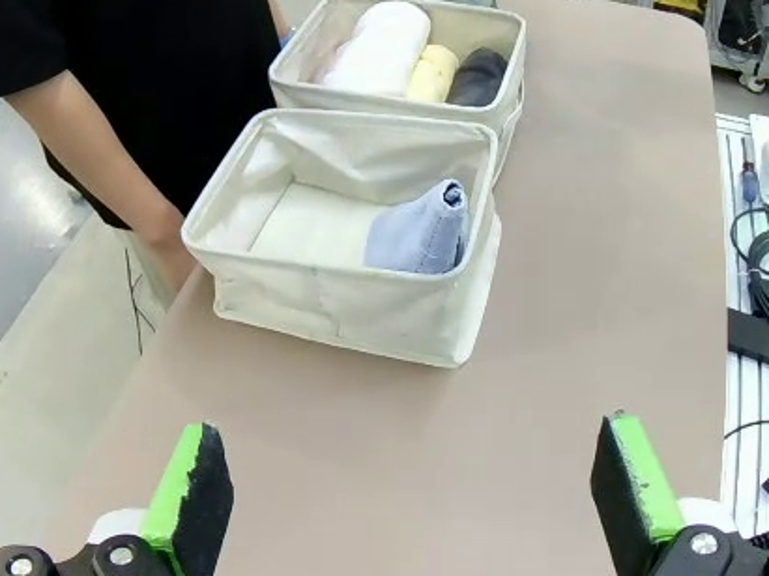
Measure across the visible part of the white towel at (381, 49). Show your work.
True size ≈ 9.1 cm
Opposite edges: (351, 37), (417, 65)
Size in the image = √((417 − 351)² + (65 − 37)²) = 72 px
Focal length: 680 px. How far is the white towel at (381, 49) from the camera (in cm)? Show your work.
Distance from the camera = focal length × true size / size in the image = 680 × 9.1 / 72 = 85.9 cm
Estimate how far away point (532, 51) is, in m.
1.022
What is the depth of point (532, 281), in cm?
72.9
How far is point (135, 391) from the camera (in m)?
0.656
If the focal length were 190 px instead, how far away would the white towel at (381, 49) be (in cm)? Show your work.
Distance from the camera = focal length × true size / size in the image = 190 × 9.1 / 72 = 24.0 cm
